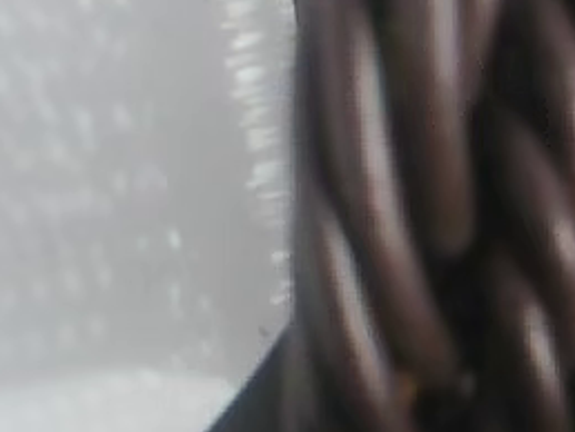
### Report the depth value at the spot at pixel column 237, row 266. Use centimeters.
I'd estimate 21.7 cm.

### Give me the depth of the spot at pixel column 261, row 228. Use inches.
The depth is 8.5 in.

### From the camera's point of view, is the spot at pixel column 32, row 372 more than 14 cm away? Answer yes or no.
Yes.

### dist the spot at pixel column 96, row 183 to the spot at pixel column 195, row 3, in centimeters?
Somewhere around 3.5 cm.

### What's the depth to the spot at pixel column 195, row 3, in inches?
I'd estimate 7.8 in.

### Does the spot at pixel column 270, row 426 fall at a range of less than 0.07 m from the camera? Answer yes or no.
No.

